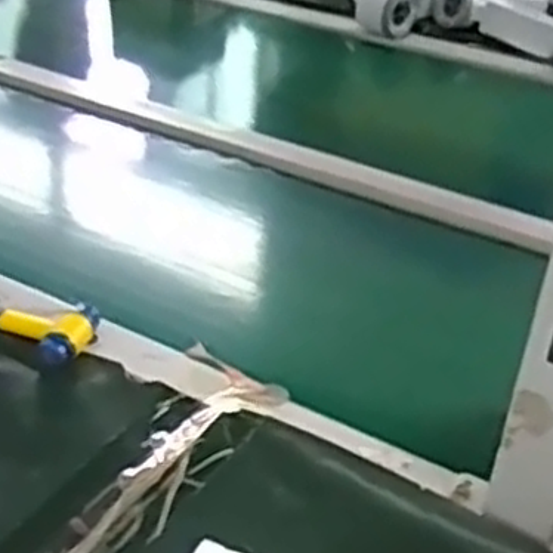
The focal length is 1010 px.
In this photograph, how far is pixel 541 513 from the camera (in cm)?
57.5

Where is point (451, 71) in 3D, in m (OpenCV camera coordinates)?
(0.213, -0.249, 1.321)

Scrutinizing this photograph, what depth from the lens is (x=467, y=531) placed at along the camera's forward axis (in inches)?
22.86

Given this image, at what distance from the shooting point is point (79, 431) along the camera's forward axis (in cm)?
65.5

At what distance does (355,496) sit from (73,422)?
0.20 metres

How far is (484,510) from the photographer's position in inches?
23.33

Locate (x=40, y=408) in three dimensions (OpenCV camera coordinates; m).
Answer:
(-0.160, 0.090, 0.673)

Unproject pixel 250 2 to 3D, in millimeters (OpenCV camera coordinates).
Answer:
(-38, -361, 1403)

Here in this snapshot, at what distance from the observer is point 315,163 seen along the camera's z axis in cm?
103.2

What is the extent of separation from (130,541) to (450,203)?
566 millimetres

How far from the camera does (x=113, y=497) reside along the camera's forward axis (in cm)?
60.3

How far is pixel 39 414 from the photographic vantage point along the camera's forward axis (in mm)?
667

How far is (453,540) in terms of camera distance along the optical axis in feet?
1.89

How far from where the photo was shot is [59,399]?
685 millimetres
